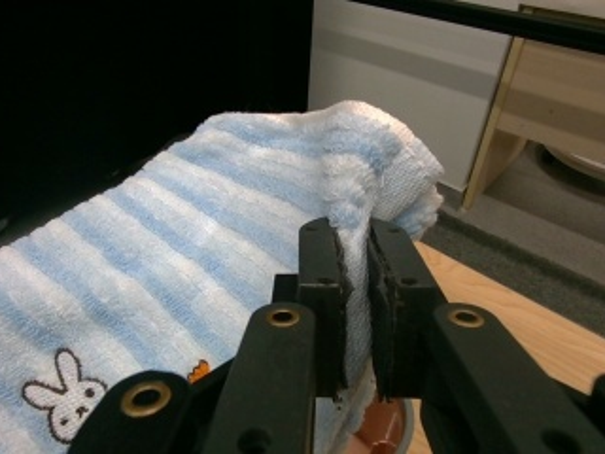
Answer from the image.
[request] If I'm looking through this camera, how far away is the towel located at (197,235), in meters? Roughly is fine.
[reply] 0.16 m.
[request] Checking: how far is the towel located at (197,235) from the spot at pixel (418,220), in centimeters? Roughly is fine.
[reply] 8 cm.
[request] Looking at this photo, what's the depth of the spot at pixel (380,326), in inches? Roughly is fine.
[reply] 3 in.
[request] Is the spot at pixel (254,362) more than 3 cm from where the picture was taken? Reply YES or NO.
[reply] YES.
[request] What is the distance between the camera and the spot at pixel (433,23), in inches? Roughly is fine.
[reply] 47 in.
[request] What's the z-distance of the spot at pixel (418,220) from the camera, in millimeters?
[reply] 142 mm.
